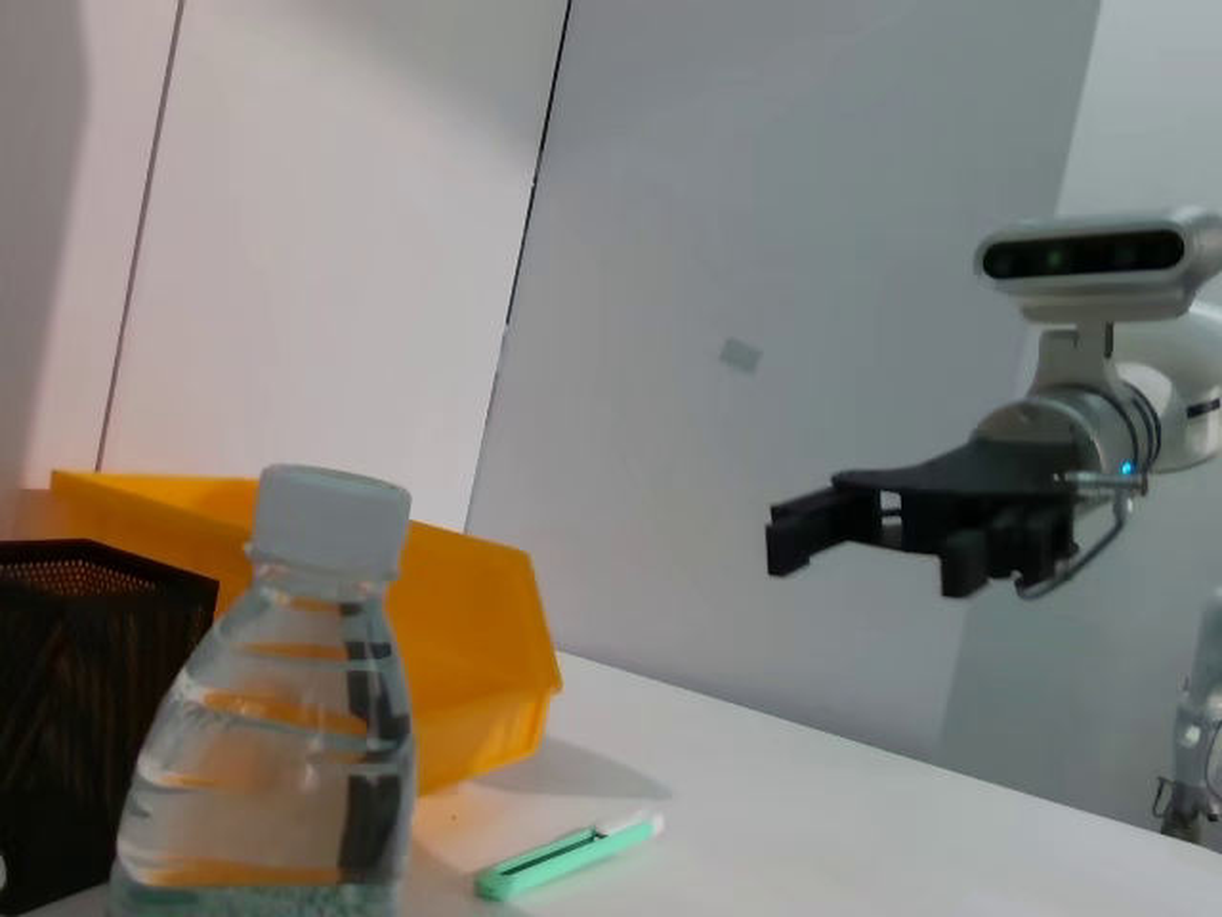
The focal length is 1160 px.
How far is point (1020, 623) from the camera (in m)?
2.449
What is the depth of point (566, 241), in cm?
92.8
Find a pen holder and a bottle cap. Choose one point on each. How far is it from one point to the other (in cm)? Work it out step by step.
Pen holder: pixel (104, 621), depth ≈ 38.7 cm
Bottle cap: pixel (325, 520), depth ≈ 23.3 cm
Offset across the image ≈ 11.6 cm
Depth offset = 38.7 - 23.3 = 15.4 cm
Straight-line distance = √(offset across the image² + depth offset²) = √(11.6² + 15.4²) = 19.3 cm
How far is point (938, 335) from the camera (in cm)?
85.1
